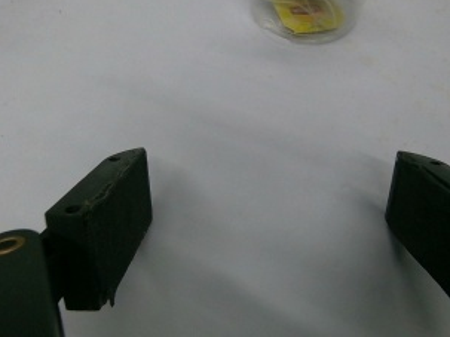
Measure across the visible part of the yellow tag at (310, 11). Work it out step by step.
Physical span ≈ 3.0 cm
Opposite edges: (276, 11), (340, 11)
Span in the image = 340 - 276 = 64 px
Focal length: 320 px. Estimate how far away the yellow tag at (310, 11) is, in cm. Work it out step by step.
Distance = focal length · physical span / span in the image = 320 · 3.0 / 64 = 15.0 cm
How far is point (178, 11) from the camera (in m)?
0.148
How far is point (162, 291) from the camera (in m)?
0.092
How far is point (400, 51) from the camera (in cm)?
13.7
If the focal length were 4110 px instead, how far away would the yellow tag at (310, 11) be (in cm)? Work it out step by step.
Distance = focal length · physical span / span in the image = 4110 · 3.0 / 64 = 192.7 cm
